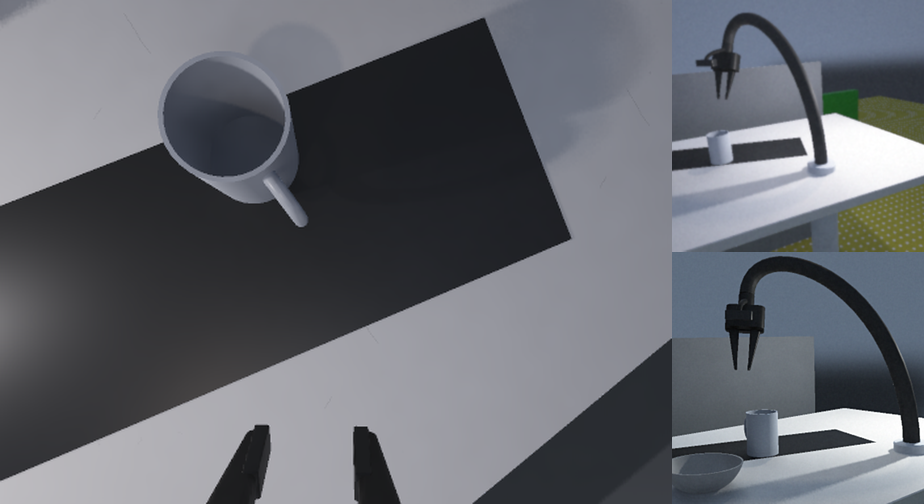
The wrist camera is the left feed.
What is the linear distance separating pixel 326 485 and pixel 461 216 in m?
0.26

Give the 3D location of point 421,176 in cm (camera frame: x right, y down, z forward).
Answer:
(7.4, -6.5, 32.5)

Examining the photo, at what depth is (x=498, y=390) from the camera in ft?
1.09

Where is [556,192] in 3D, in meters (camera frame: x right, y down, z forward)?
(0.195, -0.053, 0.333)

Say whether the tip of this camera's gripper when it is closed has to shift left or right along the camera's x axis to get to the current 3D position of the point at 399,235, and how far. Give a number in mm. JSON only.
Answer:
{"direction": "right", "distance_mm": 63}

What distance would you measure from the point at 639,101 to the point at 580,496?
451 millimetres

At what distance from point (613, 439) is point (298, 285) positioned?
1.588 feet

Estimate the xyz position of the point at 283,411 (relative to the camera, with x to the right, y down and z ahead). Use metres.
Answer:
(-0.044, 0.136, 0.321)

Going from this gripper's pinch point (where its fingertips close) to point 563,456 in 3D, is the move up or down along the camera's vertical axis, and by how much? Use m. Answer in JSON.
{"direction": "down", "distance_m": 0.220}

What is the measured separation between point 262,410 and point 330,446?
6.6 centimetres

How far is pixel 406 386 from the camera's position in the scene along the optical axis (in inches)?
12.86

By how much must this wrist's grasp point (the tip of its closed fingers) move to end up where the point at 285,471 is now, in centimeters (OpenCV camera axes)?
(-3.5, 12.5, 19.5)

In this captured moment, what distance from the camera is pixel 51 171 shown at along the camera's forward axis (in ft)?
1.02

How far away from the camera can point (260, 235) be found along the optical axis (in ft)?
1.04

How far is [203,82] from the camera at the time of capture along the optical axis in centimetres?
23.9

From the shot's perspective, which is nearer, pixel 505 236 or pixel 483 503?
pixel 505 236

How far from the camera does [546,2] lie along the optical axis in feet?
1.09

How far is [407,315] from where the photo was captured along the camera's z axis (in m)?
0.33

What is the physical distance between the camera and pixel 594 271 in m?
0.34

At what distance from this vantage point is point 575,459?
20.02 inches

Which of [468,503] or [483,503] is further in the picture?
[483,503]

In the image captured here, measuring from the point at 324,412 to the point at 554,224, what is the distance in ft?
0.85

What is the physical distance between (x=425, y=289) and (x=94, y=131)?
30.7 centimetres

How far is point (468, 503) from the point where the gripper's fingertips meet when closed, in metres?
0.28
